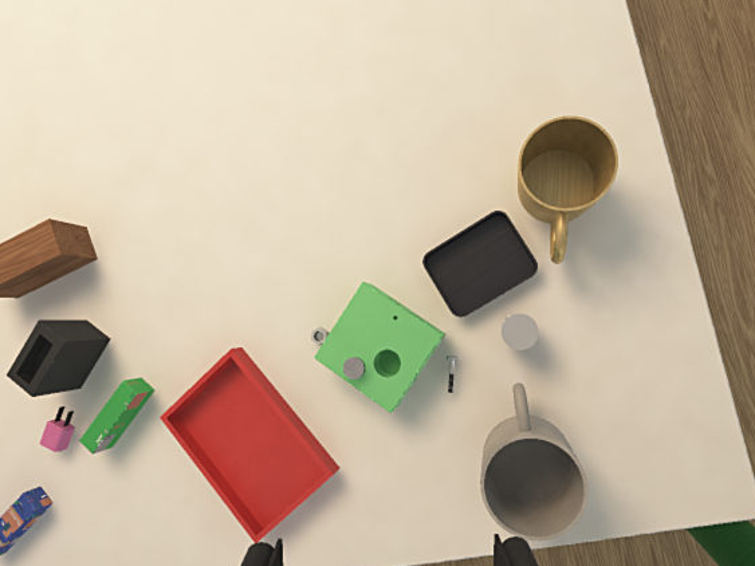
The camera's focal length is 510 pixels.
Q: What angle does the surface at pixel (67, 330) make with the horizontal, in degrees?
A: 90
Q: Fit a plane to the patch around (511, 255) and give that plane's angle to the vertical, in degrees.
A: 90
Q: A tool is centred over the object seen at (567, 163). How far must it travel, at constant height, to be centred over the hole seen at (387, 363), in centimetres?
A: 23.2
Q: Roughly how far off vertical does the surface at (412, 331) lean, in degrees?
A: 90
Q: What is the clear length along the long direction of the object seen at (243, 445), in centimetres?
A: 15.3
